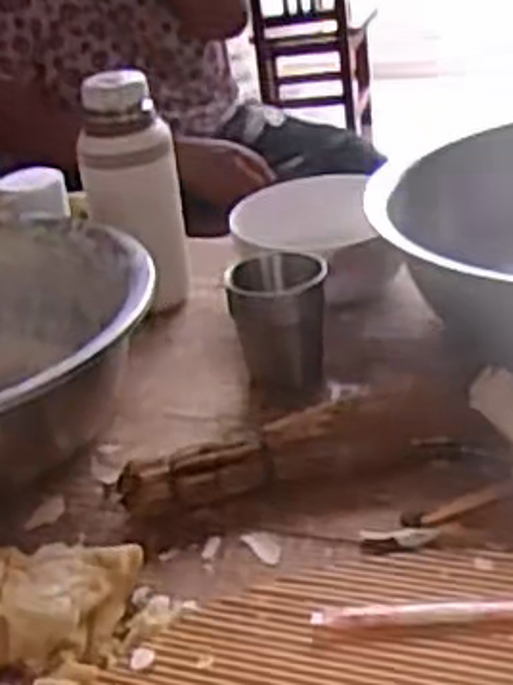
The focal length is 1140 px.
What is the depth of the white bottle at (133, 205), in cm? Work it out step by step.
Edges: (121, 69), (155, 313)
Actual size ≈ 21.4 cm
Apparent size = √((155 − 121)² + (313 − 69)²) = 246 px
Distance = focal length × actual size ÷ apparent size = 1140 × 21.4 ÷ 246 = 99.2 cm
